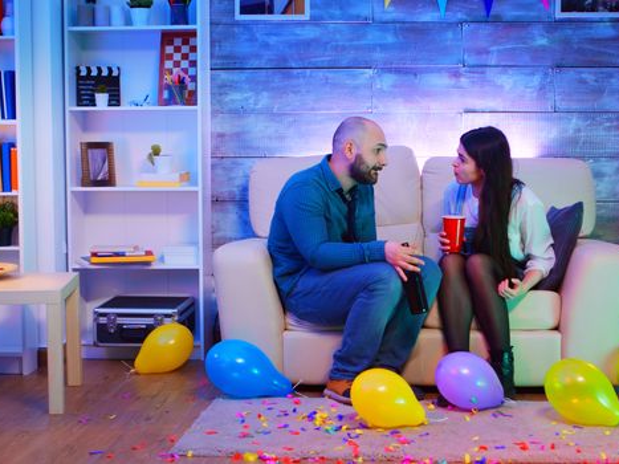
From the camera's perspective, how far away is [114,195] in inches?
183

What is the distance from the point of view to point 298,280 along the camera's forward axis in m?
3.59

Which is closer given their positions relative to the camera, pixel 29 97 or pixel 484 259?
pixel 484 259

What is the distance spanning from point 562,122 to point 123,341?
2.11m

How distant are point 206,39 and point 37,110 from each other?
0.79 m

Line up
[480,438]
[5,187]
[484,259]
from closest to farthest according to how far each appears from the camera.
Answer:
[480,438] → [484,259] → [5,187]

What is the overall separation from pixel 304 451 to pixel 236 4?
228cm

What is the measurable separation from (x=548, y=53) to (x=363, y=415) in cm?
207

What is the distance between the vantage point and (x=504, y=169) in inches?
143

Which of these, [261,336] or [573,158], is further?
[573,158]

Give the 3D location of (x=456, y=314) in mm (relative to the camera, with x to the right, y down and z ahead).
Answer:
(509, 286, 3490)

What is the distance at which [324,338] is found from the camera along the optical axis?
11.8 ft

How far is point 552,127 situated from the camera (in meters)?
4.41

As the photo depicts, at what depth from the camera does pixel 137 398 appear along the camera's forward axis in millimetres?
3642

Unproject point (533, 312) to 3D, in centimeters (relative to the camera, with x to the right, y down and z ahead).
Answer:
(79, 28, 357)

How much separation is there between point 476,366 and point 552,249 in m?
0.64

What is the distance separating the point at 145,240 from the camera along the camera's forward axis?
465cm

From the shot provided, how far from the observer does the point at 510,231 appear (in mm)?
3629

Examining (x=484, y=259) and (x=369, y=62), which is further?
(x=369, y=62)

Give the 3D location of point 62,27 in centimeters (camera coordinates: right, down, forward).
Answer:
(-107, -89, 442)

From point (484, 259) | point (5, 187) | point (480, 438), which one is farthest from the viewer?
point (5, 187)

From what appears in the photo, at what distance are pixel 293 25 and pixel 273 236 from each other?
3.97 ft

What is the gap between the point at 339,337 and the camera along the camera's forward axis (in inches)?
142
